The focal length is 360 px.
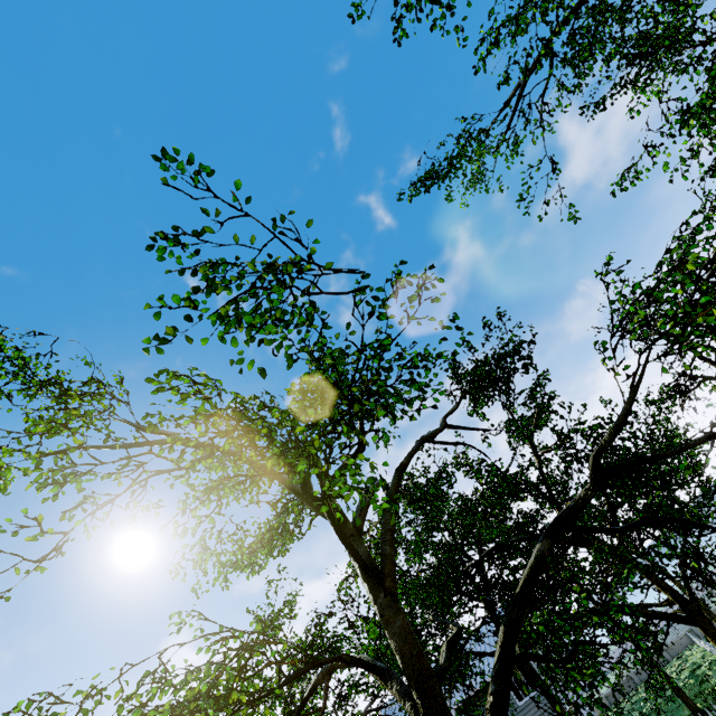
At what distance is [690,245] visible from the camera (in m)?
4.57

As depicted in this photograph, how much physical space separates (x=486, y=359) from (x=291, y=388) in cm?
817

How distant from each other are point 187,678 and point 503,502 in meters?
22.2

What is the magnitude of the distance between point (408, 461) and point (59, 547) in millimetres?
6186

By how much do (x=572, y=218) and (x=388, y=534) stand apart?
2029 centimetres

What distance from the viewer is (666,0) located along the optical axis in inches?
763

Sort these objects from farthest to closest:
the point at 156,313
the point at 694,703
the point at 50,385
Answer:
1. the point at 694,703
2. the point at 50,385
3. the point at 156,313

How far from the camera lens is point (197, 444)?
7.41 m

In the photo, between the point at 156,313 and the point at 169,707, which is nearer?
the point at 156,313

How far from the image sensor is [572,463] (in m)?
10.9

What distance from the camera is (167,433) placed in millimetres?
7570

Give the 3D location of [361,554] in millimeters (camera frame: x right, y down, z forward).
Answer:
(67, 3381, 6164)

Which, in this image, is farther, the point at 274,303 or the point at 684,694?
the point at 684,694

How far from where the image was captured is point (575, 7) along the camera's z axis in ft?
58.4

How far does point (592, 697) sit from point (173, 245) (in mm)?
9101

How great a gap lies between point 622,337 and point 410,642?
5.17m

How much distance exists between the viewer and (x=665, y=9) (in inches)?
774

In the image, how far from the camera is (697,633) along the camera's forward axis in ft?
100

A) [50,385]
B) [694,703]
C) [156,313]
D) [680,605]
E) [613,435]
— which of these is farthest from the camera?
[694,703]

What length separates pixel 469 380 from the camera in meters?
10.7

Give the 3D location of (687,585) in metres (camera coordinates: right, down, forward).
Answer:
(9.17, 6.33, 9.96)

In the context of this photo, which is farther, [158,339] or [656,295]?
[656,295]

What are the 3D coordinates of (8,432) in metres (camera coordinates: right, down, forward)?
(-6.16, 1.31, 6.31)
